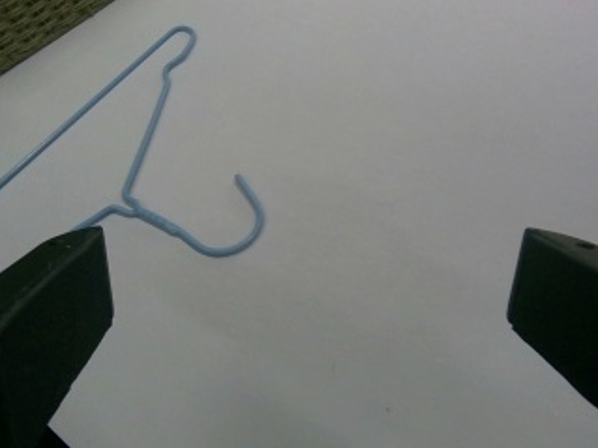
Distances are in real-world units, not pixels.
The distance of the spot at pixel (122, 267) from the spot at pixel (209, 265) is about 5.4 centimetres.
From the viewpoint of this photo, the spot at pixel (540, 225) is 24.1 centimetres away.
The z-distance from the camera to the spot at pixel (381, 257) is 23.5 centimetres.
